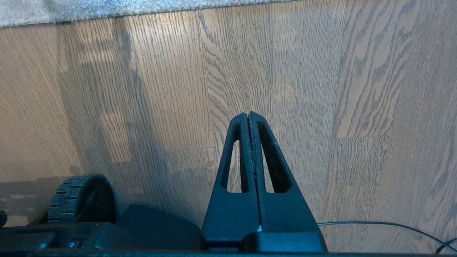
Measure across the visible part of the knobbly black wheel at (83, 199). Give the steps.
True size ≈ 12.9 cm
Edges: (52, 199), (114, 199)
Size in the image = 114 − 52 = 62 px
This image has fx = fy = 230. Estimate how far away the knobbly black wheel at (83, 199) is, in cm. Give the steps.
Distance = focal length × true size / size in the image = 230 × 12.9 / 62 = 47.9 cm
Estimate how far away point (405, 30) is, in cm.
40.0
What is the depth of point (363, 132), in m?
0.477
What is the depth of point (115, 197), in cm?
55.7
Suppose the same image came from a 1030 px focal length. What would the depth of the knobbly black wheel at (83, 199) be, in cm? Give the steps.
Distance = focal length × true size / size in the image = 1030 × 12.9 / 62 = 214.3 cm
